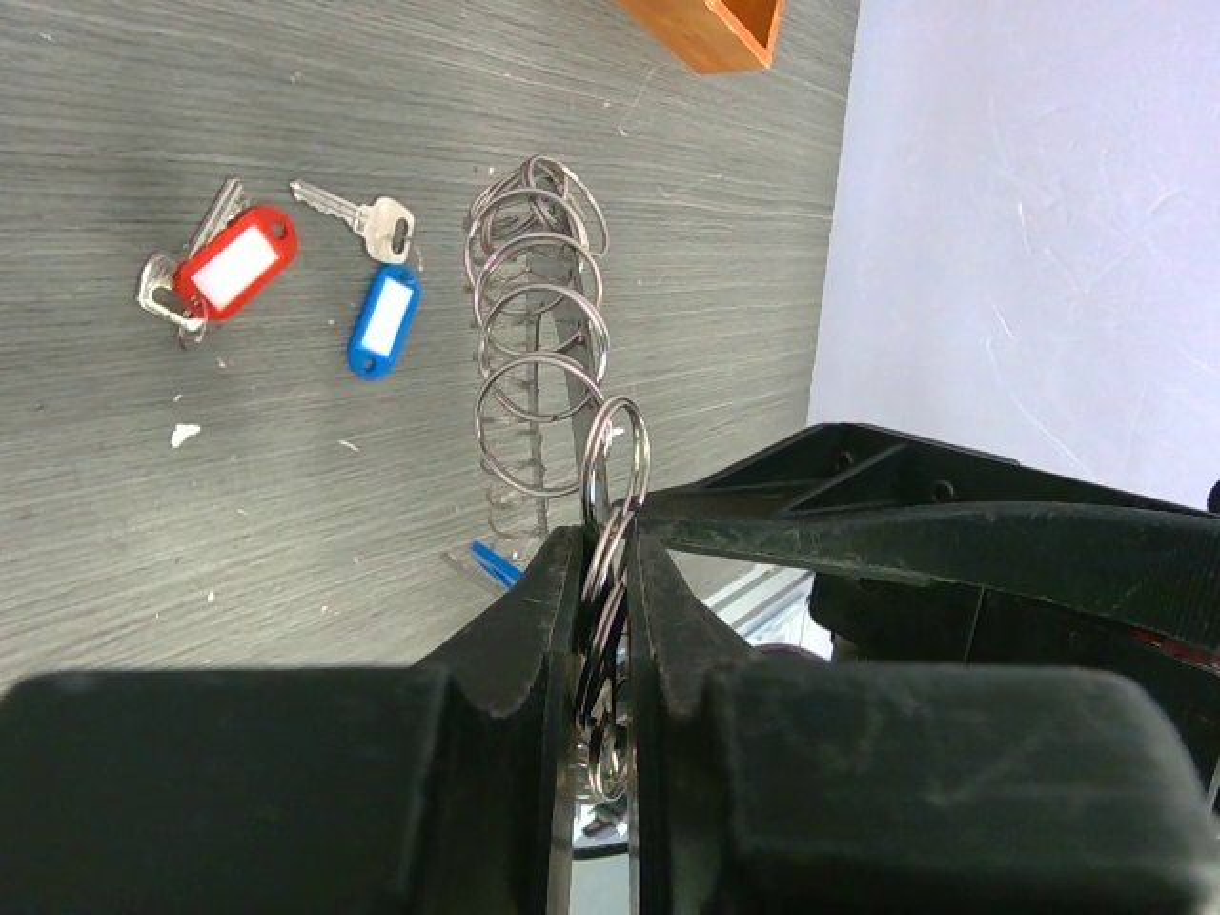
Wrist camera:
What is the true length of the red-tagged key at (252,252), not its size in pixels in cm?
4.7 centimetres
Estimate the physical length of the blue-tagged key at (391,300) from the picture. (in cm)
4.9 centimetres
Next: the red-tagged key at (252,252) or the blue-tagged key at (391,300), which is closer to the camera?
The red-tagged key
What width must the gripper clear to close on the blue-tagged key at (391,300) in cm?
2.1 centimetres
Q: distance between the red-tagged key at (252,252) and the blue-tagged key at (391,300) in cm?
5.9 centimetres
